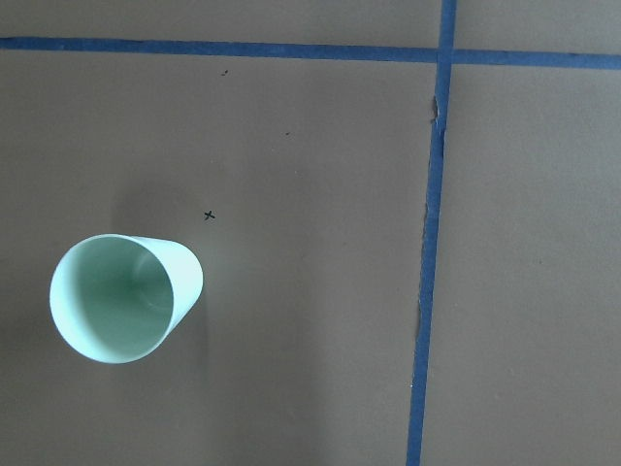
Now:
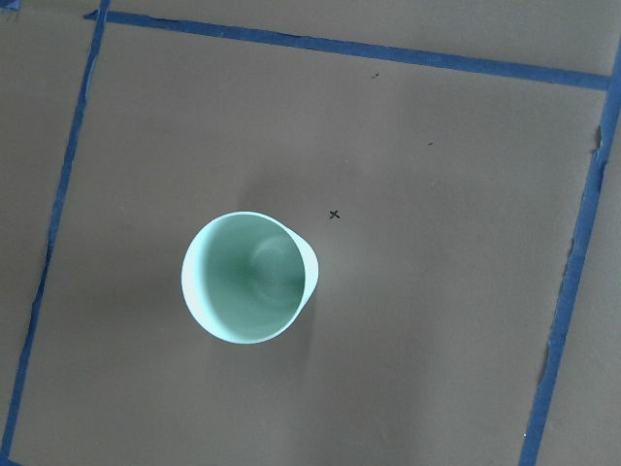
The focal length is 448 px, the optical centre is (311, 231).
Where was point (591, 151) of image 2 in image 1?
[431, 121]
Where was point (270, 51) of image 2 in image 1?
[115, 60]
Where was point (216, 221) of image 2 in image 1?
[76, 248]
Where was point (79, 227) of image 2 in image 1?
out of view
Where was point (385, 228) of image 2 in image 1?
[259, 221]
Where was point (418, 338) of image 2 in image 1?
[306, 318]
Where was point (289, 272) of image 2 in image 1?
hidden
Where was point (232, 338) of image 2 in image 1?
[115, 359]
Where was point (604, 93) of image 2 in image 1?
[435, 65]
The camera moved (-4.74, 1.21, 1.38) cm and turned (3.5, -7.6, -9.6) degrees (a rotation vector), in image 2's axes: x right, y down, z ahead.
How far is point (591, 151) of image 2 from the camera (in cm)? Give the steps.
Same point in image 1: (431, 121)
Lens distortion: small
Without the rotation = (431, 121) rotated by (-3.5, 7.6, 9.6) degrees = (511, 172)
Disparity in x = 511 - 591 = -80 px
Pixels from centre = 511 - 311 = 200 px
Depth = (focal length * move right - pixels from centre * move ahead) / disparity = (448 * (-4.74) - 200 * 1.38) / (-80) = (-2123.52 - 276) / (-80) = -2399.52 / (-80) = 30.0 cm
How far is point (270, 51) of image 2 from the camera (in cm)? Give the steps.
Same point in image 1: (115, 60)
Lens distortion: small
Without the rotation = (115, 60) rotated by (-3.5, 7.6, 9.6) degrees = (212, 74)
Disparity in x = 212 - 270 = -58 px
Pixels from centre = 212 - 311 = -99 px
Depth = (focal length * move right - pixels from centre * move ahead) / disparity = (448 * (-4.74) - (-99) * 1.38) / (-58) = (-2123.52 - (-136.62)) / (-58) = -1986.9 / (-58) = 34.3 cm
